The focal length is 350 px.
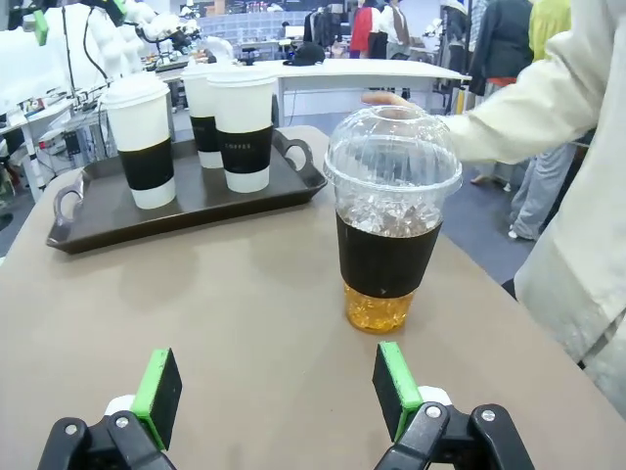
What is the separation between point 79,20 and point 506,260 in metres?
3.038

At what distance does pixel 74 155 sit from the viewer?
1.828 meters

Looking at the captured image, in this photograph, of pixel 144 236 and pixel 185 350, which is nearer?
pixel 185 350

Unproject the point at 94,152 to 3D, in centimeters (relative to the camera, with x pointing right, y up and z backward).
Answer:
(-144.4, 60.7, -196.9)

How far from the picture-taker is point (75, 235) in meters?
0.415

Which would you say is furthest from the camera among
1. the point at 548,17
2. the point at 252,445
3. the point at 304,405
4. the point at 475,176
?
the point at 475,176

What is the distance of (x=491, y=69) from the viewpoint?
2.091 meters

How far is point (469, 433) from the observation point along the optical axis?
0.082 m

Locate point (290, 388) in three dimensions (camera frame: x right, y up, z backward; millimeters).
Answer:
(-18, -107, -250)

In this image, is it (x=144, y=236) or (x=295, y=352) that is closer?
(x=295, y=352)

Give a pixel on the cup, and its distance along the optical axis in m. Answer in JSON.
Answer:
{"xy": [391, 224], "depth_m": 0.216}

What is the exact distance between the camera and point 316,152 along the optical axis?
637mm

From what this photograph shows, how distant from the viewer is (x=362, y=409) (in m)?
0.234

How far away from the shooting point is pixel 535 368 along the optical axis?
0.248 m

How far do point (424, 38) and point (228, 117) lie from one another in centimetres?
589.8

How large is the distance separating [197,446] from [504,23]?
8.887 ft

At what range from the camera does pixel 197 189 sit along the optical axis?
0.512 metres

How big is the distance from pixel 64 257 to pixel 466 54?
381.2 cm
